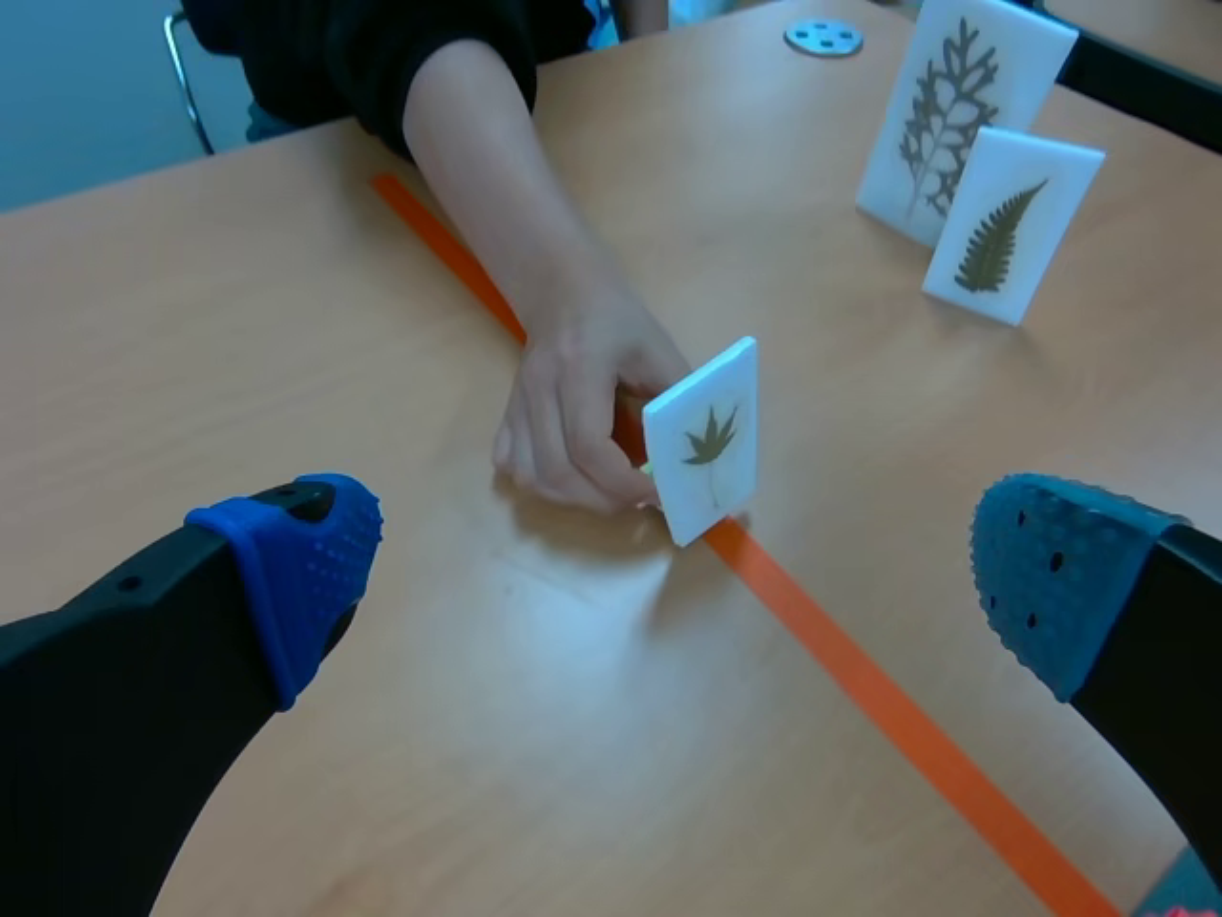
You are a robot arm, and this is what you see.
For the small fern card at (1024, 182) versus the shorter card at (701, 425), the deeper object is the small fern card.
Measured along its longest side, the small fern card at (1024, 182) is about 10.6 cm.
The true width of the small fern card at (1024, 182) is 6.3 cm.
